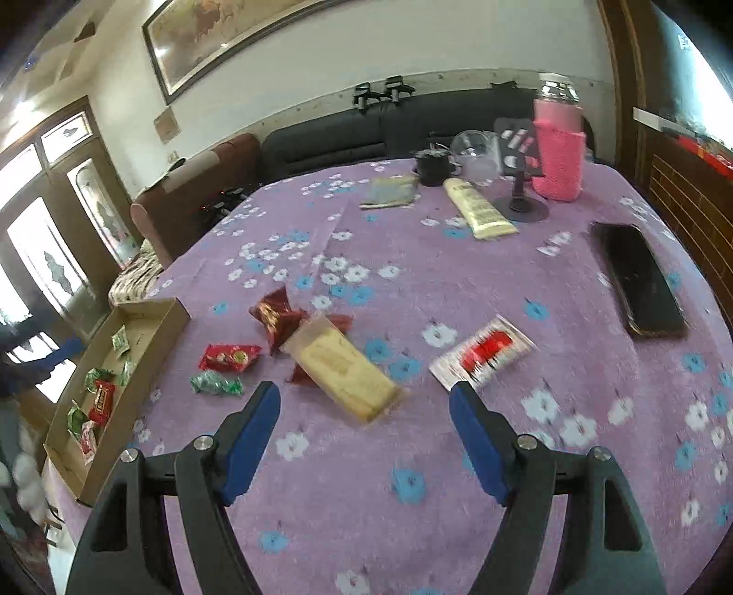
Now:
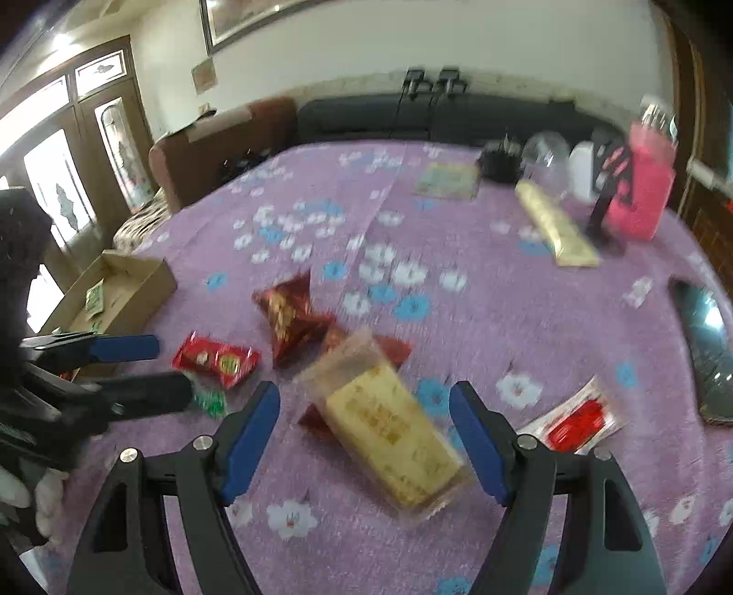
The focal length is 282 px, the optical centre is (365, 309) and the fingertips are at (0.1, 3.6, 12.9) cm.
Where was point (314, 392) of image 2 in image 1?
[294, 353]
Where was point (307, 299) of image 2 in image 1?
[286, 304]
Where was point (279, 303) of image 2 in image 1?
[267, 308]
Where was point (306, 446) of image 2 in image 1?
[297, 394]
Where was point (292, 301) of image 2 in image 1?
[276, 306]
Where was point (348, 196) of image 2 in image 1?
[311, 221]
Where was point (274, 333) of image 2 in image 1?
[267, 330]
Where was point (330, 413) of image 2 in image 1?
[305, 363]
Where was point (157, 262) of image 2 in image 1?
[172, 301]
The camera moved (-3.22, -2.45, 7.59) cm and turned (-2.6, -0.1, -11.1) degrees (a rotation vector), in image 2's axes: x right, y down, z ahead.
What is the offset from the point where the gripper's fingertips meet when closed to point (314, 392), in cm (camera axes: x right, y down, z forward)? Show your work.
In image 1: (294, 353)
Lens distortion: small
Without the rotation = (294, 353) rotated by (2.6, 0.1, 11.1) degrees = (289, 326)
Disparity in y = 326 - 392 = -66 px
Pixels from centre = 326 - 309 = 17 px
Depth = (focal length * move down - pixels from centre * move ahead) / disparity = (282 * (-2.45) - 17 * 7.59) / (-66) = (-690.9 - 129.03) / (-66) = -819.93 / (-66) = 12.4 cm
Right of the camera ≈ -2.4 cm
Down from the camera ≈ 3.8 cm
From the fingertips = (right, down, depth) - fingertips = (-2.4, 3.8, 12.4) - (0.1, 3.6, 12.9) = (-2.5, 0.2, -0.5) cm
Between the fingers? maybe
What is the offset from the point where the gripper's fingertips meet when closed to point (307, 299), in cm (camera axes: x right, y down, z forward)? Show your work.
In image 1: (286, 304)
Lens distortion: small
Without the rotation = (286, 304) rotated by (2.6, 0.1, 11.1) degrees = (290, 276)
Disparity in y = 276 - 299 = -23 px
Pixels from centre = 276 - 309 = -33 px
Depth = (focal length * move down - pixels from centre * move ahead) / disparity = (282 * (-2.45) - (-33) * 7.59) / (-23) = (-690.9 - (-250.47)) / (-23) = -440.43 / (-23) = 19.1 cm
Right of the camera = (x - centre x) * depth / focal length = (307 - 365) * 19.1 / 282 = -3.9 cm
Down from the camera = (y - centre y) * depth / focal length = (299 - 309) * 19.1 / 282 = -0.7 cm
From the fingertips = (right, down, depth) - fingertips = (-3.9, -0.7, 19.1) - (0.1, 3.6, 12.9) = (-4.0, -4.3, 6.2) cm
Between the fingers? no
